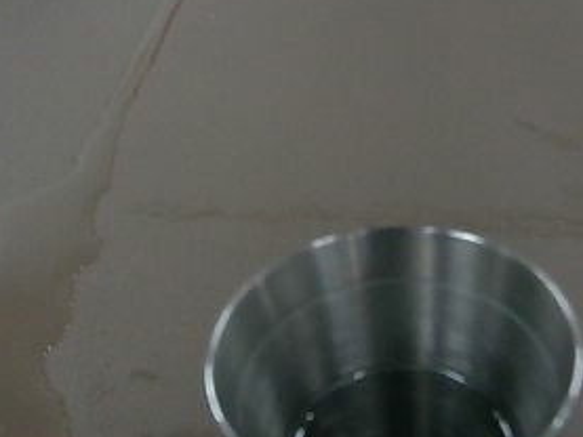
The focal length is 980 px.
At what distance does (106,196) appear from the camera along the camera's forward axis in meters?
0.367

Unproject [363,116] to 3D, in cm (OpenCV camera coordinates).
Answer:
(2.9, -4.1, 39.3)

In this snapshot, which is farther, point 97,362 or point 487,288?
point 97,362

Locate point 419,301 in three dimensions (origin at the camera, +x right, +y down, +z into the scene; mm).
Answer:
(19, 12, 145)

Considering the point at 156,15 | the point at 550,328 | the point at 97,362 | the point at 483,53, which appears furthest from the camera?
the point at 156,15

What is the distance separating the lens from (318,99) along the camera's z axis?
0.408 meters

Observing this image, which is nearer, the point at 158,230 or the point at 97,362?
the point at 97,362

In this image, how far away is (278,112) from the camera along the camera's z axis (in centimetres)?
40.3

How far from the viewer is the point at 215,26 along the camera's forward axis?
1.564 feet

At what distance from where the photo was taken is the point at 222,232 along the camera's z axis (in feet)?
1.122

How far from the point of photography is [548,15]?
0.447 m

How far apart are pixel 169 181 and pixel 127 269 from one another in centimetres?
5.1

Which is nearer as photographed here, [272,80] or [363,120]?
[363,120]

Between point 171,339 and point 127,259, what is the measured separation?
0.045m

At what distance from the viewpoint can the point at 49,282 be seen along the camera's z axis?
33.0 centimetres

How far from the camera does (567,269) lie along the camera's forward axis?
1.004 ft

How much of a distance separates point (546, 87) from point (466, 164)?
0.065m

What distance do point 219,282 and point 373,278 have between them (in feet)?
0.588

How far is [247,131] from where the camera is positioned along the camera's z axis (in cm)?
39.4

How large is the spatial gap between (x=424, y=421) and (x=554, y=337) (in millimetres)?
29

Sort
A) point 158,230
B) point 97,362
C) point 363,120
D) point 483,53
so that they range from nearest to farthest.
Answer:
point 97,362 → point 158,230 → point 363,120 → point 483,53

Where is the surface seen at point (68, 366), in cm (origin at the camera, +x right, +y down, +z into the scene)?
(-6.5, 4.3, 29.7)

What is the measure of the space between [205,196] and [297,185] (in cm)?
3.4
